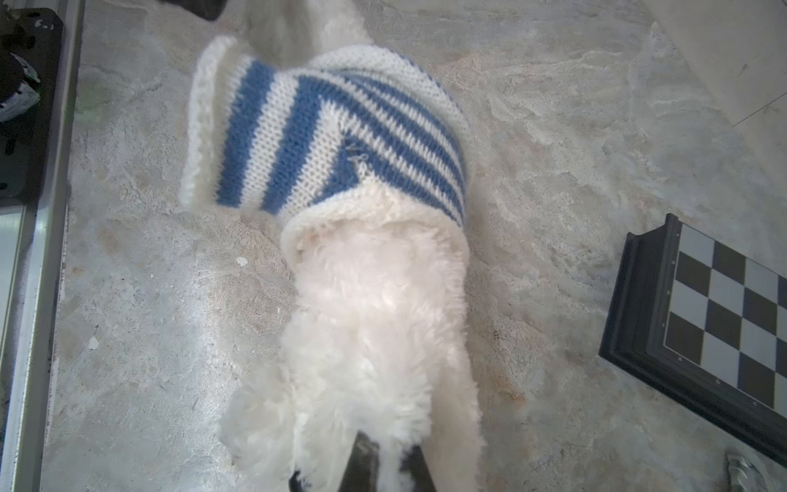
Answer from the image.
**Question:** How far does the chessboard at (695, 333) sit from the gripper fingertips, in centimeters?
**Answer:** Around 26.4 cm to the chessboard at (695, 333).

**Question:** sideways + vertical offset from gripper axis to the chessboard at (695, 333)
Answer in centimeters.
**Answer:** Move 24.0 cm right and 4.8 cm down.

